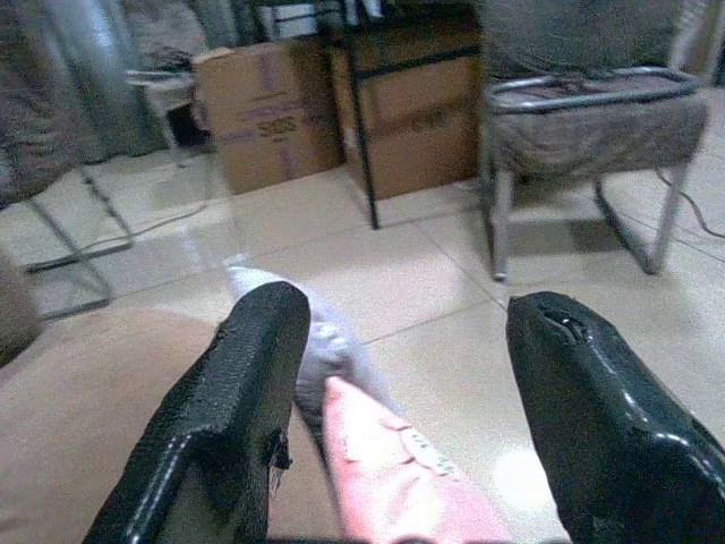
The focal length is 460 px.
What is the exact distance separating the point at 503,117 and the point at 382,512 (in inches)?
32.87

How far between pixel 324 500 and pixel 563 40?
3.235 feet

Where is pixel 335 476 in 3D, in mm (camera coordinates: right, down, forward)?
(-28, 193, 433)

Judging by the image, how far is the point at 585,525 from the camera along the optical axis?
7.2 cm

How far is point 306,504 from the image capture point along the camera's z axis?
15.31 inches

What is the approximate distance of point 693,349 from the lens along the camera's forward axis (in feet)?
2.995

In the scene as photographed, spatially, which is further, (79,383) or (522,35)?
(522,35)

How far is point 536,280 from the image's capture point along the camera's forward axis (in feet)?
3.833

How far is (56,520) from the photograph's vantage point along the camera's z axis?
0.368m

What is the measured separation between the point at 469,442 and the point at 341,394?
1.412 ft

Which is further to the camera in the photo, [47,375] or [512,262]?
[512,262]

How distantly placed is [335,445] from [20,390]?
0.380 meters

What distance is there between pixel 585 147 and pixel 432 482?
2.569 feet

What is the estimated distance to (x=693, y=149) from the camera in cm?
92.3

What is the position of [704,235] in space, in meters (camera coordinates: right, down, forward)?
(0.895, -0.094, 1.220)

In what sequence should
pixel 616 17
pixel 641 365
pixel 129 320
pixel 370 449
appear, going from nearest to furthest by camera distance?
pixel 641 365 < pixel 370 449 < pixel 129 320 < pixel 616 17

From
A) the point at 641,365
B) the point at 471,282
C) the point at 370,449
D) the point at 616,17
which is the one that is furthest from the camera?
the point at 471,282

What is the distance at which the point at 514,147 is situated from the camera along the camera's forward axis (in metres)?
0.960

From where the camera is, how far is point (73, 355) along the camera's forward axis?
580 mm

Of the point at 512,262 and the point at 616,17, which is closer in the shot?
the point at 616,17

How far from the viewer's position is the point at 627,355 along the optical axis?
7.1cm

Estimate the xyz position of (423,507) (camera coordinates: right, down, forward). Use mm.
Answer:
(49, 203, 395)
